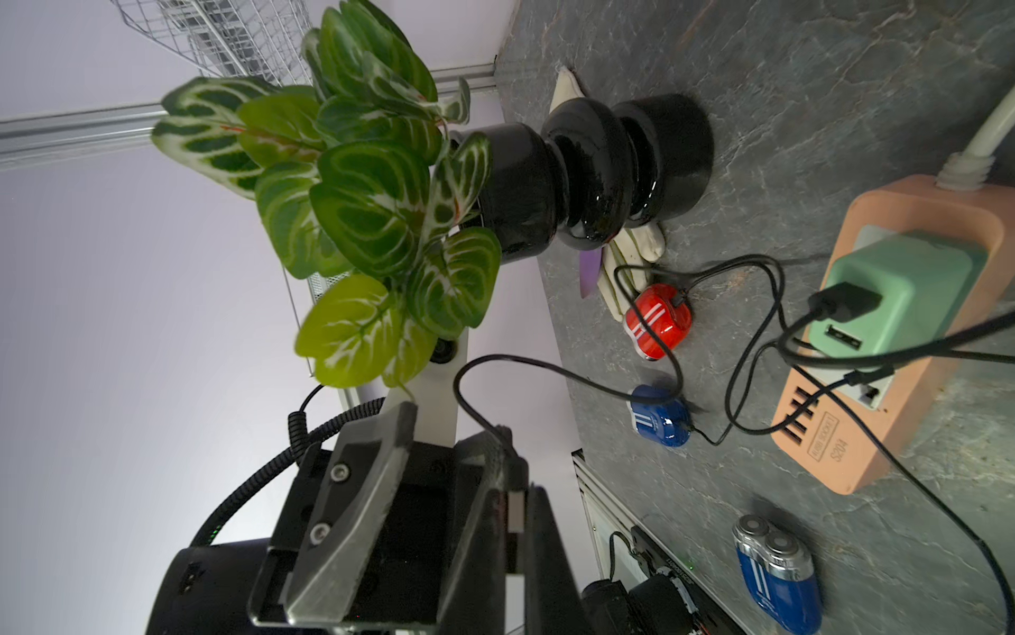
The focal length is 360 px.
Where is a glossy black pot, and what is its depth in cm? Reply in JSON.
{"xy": [615, 168], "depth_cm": 23.5}
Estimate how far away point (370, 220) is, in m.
0.132
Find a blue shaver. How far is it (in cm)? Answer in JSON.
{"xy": [777, 565], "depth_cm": 26.4}
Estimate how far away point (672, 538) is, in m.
0.455
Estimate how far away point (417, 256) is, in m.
0.147
